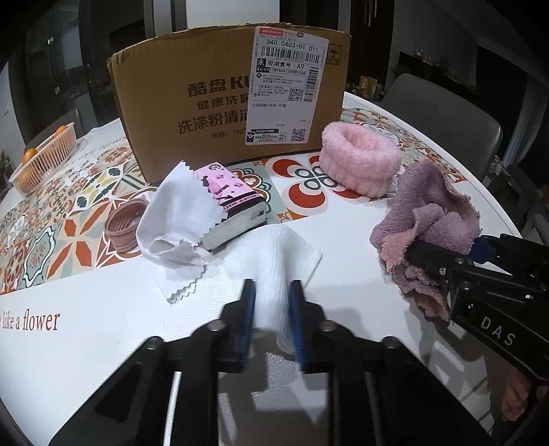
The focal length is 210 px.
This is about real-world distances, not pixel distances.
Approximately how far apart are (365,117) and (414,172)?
0.962 ft

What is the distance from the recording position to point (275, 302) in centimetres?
10.5

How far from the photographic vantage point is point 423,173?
0.133 m

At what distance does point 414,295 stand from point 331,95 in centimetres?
20.5

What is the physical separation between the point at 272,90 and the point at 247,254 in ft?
0.496

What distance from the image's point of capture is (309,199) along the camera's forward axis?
0.599 ft

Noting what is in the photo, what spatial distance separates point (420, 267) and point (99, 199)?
32.3 centimetres

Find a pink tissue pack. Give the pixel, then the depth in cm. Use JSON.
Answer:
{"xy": [233, 206], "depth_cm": 13.5}

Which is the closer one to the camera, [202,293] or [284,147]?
[202,293]

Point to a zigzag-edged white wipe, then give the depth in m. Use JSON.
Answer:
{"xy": [178, 220], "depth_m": 0.128}

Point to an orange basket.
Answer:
(45,158)

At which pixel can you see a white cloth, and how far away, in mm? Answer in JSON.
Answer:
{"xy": [275, 254], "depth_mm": 125}

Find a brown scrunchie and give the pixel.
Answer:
(125, 223)

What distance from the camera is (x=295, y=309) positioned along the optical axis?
0.308 ft

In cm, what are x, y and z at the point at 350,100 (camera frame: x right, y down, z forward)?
(20.5, -35.1, 44.8)

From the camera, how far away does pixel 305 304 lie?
0.312 ft

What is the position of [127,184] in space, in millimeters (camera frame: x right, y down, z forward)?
(-175, -60, 208)

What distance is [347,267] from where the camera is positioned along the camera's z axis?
13.9 cm

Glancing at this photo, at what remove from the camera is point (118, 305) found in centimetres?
11.6

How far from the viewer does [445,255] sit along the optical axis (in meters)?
0.088

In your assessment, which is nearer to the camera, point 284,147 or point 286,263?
point 286,263

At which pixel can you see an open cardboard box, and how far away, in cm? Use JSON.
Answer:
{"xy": [233, 113], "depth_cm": 17.2}

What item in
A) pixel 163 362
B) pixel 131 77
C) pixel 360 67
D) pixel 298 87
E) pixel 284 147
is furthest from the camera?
pixel 360 67
